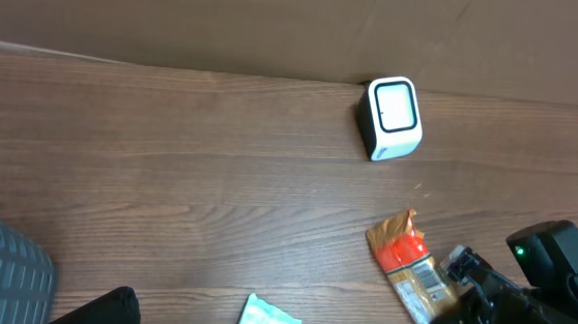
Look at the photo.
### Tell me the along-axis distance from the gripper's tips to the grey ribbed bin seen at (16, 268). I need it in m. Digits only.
0.199

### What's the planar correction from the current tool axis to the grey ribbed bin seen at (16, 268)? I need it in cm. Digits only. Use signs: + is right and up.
(-30.5, -15.4)

